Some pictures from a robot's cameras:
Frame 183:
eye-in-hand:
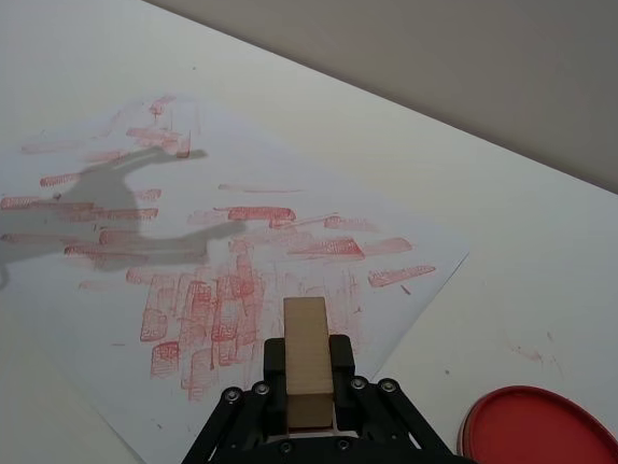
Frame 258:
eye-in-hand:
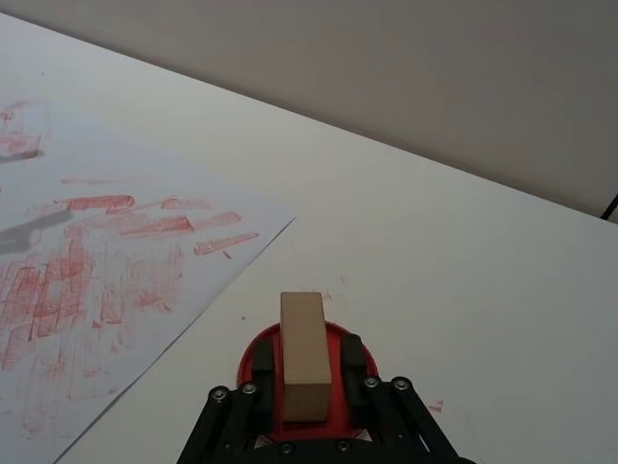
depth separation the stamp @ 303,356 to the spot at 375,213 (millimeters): 152
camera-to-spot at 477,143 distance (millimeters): 346
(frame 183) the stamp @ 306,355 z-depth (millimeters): 157
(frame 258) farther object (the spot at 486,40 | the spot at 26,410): spot at 486,40
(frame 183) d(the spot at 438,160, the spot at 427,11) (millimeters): 121
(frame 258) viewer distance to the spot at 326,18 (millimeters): 349
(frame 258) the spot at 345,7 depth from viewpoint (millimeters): 336
